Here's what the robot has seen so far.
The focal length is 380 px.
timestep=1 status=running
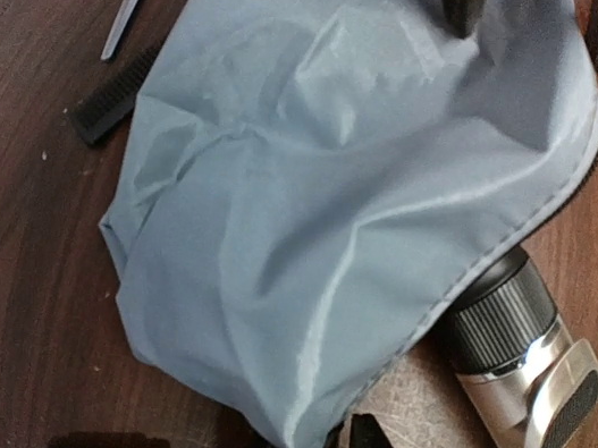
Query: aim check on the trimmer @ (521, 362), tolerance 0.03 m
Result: no
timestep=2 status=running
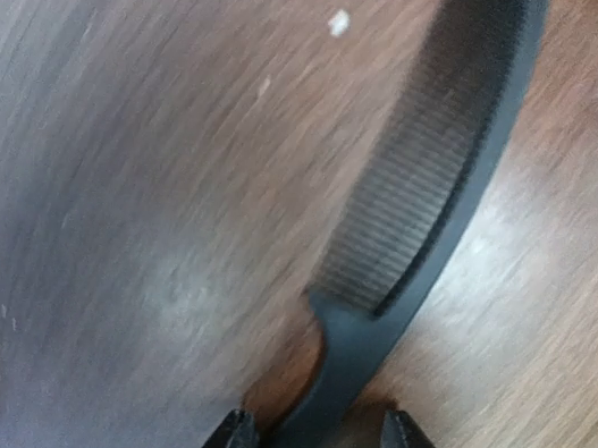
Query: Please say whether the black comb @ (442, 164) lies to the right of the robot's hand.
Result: yes
